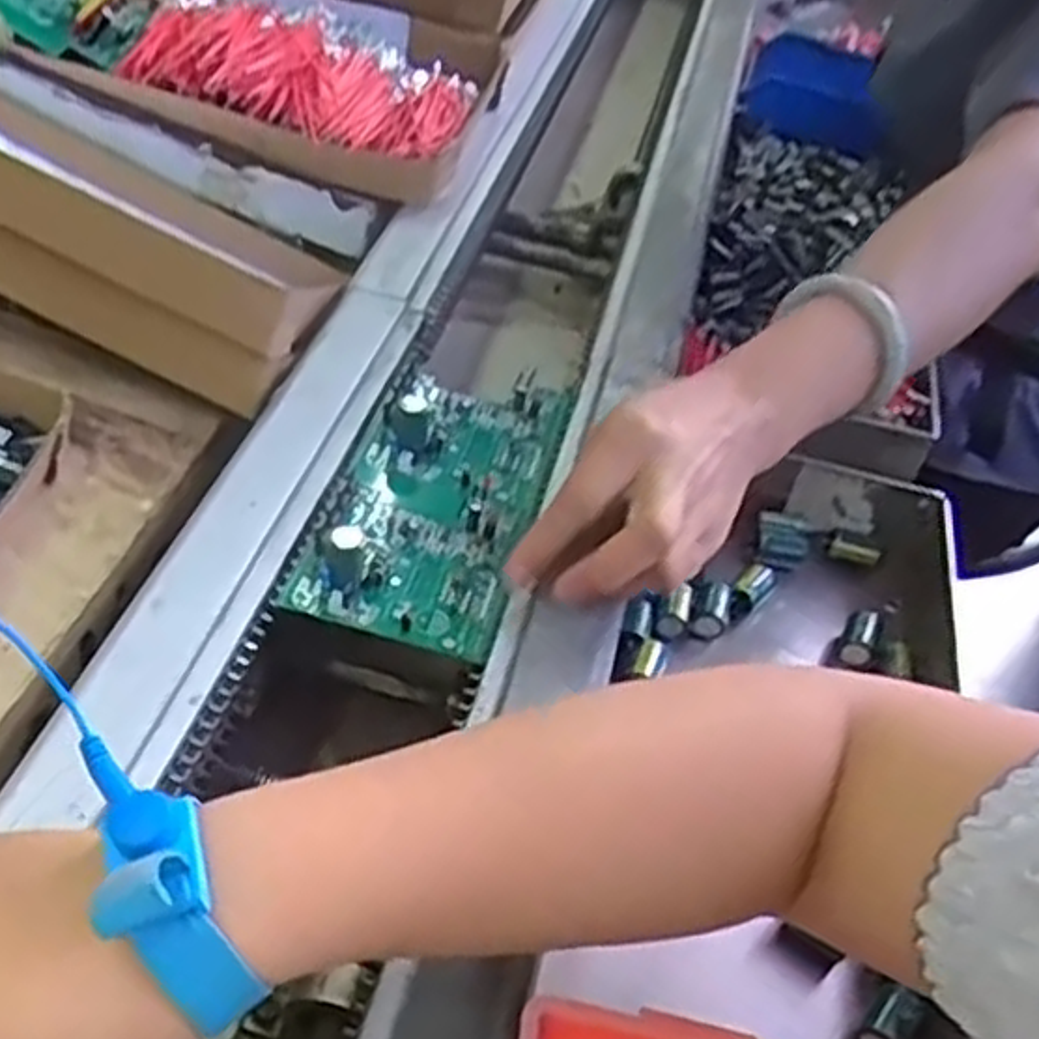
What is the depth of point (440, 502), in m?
0.54
